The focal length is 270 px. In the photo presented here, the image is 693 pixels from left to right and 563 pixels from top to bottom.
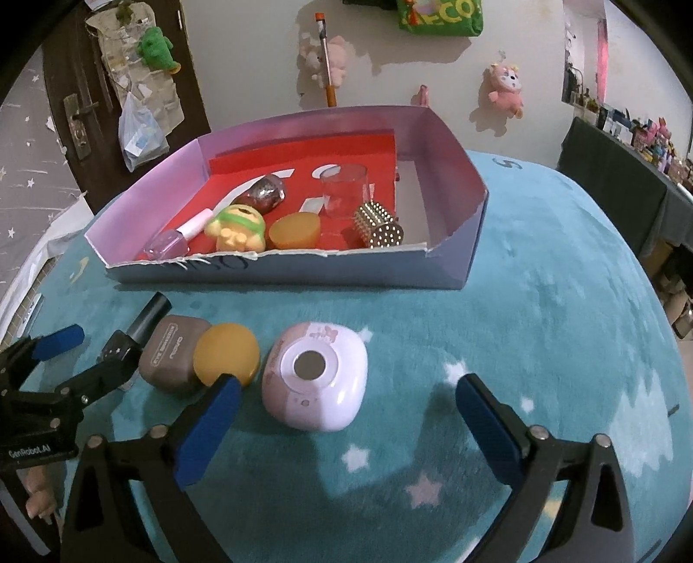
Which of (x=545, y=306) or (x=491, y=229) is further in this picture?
(x=491, y=229)

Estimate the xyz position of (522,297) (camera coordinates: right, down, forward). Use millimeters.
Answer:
(113, -2, 145)

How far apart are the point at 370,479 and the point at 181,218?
0.31m

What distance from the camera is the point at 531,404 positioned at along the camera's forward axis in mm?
103

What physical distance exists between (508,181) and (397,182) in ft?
0.45

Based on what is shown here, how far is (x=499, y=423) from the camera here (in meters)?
0.07

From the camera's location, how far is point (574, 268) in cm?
15.4

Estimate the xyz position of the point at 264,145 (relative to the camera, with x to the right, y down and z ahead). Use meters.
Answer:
(-0.107, -0.200, 0.289)

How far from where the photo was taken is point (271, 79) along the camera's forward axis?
0.86m

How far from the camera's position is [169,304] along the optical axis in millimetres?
168

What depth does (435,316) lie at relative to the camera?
0.474 ft

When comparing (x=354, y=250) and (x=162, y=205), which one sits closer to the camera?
(x=354, y=250)

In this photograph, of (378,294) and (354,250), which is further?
(378,294)

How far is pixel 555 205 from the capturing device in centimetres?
21.0

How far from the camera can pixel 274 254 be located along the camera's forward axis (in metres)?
0.13

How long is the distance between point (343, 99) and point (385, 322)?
46.71 inches

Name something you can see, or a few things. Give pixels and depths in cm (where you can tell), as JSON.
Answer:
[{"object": "pale pink compact", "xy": [315, 376], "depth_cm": 10.5}, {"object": "teal cloth", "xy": [541, 269], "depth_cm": 15.7}, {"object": "clear cup", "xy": [344, 190]}]

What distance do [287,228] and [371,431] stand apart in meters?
0.14
